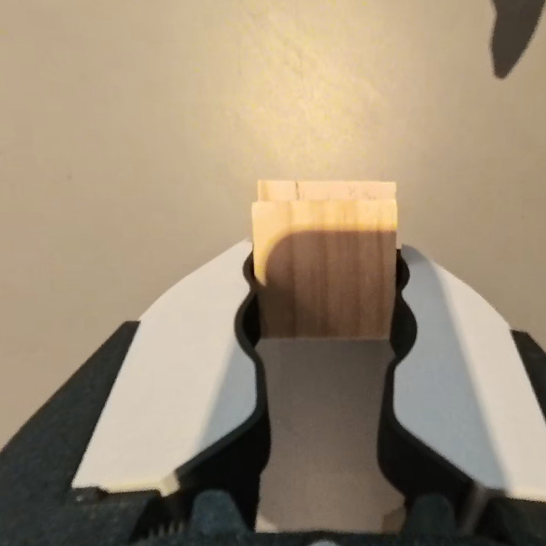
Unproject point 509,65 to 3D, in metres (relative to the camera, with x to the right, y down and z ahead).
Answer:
(0.108, -0.094, 0.177)

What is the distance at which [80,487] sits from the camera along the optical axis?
65 mm

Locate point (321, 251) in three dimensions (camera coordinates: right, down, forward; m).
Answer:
(0.014, -0.006, 0.111)

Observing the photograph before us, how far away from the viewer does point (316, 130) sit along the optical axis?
0.194 metres

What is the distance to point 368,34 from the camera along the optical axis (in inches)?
7.22

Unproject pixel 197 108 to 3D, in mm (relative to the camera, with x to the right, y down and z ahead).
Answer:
(-32, -76, 200)

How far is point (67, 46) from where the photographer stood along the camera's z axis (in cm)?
20.3

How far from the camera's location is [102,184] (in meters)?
0.213

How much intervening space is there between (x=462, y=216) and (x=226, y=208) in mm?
113

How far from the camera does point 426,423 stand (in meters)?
0.068

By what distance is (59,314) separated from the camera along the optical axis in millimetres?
228

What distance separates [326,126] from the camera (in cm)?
19.3

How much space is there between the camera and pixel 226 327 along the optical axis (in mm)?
93
